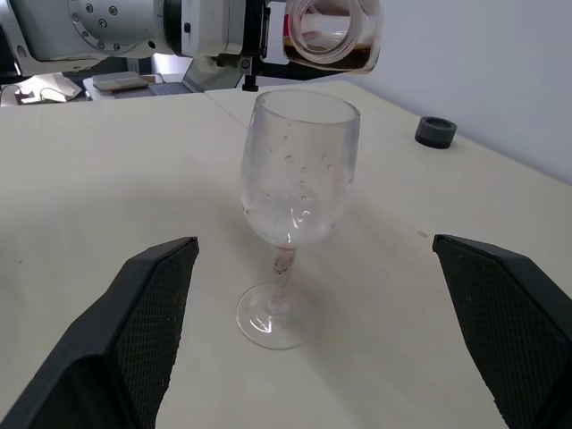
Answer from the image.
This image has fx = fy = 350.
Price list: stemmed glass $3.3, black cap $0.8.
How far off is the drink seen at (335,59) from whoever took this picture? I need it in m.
Seen from the camera, the drink seen at (335,59) lies at a depth of 0.208 m.

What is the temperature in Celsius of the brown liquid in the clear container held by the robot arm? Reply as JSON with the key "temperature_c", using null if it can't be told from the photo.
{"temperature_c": null}

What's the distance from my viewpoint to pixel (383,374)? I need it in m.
From the lens, pixel (383,374) is about 0.254 m away.

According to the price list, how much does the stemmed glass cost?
$3.3

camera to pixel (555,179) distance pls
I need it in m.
Pixel (555,179) appears at a camera distance of 0.552 m.

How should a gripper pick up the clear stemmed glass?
Gently, keeping it upright

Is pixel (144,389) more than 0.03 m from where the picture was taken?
yes

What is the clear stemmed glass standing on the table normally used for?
Drinking wine

